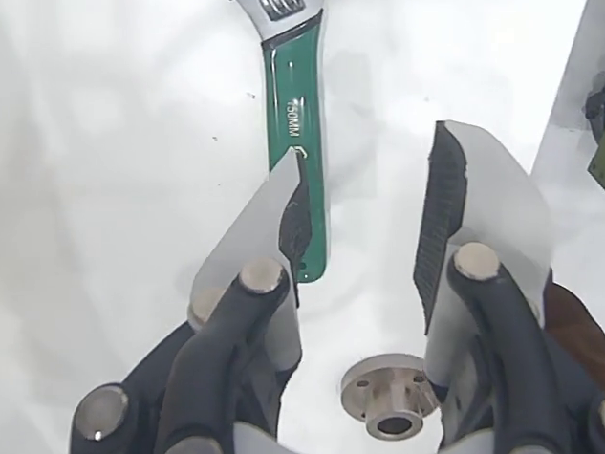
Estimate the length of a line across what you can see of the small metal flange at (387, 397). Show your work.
True size ≈ 4.8 cm
Edge pixels: (372, 357), (404, 439)
Size in the image = √((404 - 372)² + (439 - 357)²) = 88 px
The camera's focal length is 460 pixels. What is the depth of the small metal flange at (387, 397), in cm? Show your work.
Depth = focal length · true size / size in the image = 460 · 4.8 / 88 = 25.1 cm
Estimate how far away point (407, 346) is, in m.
0.235
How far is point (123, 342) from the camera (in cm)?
22.6
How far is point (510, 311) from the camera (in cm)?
7.7
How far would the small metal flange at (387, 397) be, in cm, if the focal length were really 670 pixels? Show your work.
Depth = focal length · true size / size in the image = 670 · 4.8 / 88 = 36.5 cm
